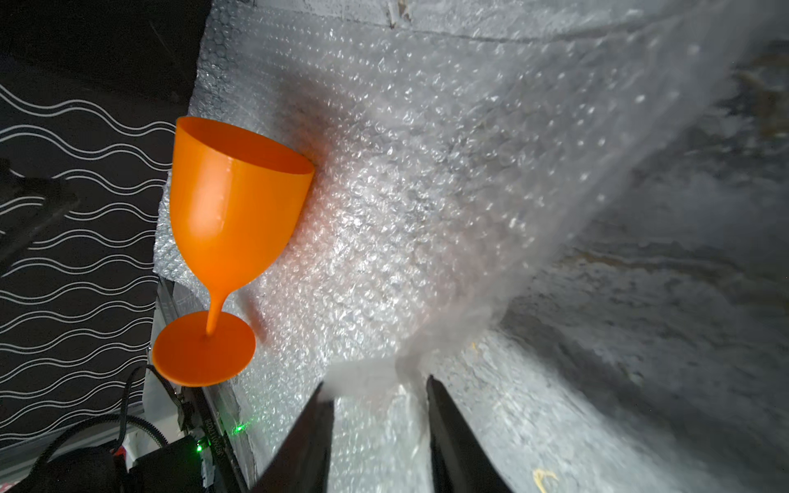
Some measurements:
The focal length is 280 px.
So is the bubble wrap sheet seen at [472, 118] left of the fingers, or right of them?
right
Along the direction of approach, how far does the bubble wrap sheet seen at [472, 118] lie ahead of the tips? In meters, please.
0.072
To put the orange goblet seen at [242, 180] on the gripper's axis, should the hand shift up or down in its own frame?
up
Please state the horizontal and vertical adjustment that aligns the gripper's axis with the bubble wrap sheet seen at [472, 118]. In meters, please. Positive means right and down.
[0.038, -0.079]
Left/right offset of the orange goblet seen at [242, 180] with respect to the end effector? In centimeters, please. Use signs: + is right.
-7.9
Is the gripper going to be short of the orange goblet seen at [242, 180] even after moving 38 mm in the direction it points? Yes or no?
Yes
